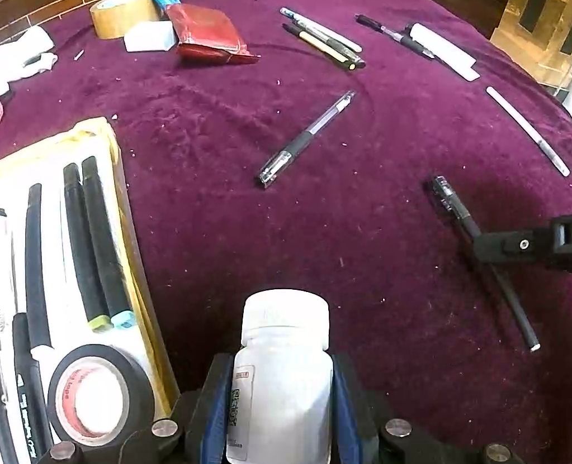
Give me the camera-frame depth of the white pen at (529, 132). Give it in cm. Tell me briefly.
Close to 30.2 centimeters.
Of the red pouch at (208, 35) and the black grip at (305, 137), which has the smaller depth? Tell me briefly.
Should be the black grip.
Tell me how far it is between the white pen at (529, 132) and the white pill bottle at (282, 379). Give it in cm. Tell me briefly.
My estimate is 38.0 centimeters.
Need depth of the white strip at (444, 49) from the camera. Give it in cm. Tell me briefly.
Roughly 37.3 centimeters.
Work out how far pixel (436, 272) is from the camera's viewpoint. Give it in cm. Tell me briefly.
Estimated at 20.5 centimeters.
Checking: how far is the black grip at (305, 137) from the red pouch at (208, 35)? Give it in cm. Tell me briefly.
About 17.7 centimeters, straight-line.
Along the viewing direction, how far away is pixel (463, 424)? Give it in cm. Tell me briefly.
Approximately 15.2 centimeters.
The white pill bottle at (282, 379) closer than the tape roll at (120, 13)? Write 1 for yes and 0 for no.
1
